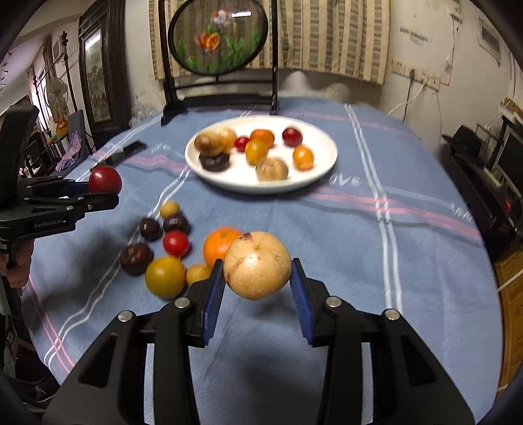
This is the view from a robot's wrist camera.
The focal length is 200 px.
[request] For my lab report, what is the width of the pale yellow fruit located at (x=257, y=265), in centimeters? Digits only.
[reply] 3.8
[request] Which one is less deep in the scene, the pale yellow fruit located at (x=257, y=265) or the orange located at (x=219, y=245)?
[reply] pale yellow fruit
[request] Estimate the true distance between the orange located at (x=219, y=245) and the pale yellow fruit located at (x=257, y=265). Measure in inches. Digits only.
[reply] 3.2
